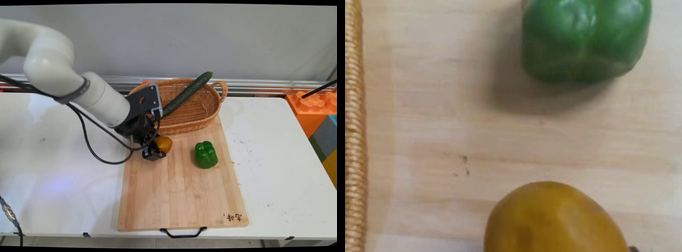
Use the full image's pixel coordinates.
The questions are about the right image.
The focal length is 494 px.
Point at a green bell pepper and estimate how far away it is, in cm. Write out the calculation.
Location: (586, 36)
Edge pixels: (522, 41), (646, 41)
Span in pixels = 646 − 522 = 124 px
Real span ≈ 6.2 cm
Distance from the camera = focal length × real span ÷ span in pixels = 494 × 6.2 ÷ 124 = 24.7 cm
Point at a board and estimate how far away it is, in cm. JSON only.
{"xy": [448, 146], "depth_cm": 29.0}
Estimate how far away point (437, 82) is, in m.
0.301
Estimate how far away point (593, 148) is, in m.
0.280
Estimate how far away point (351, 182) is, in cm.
21.8
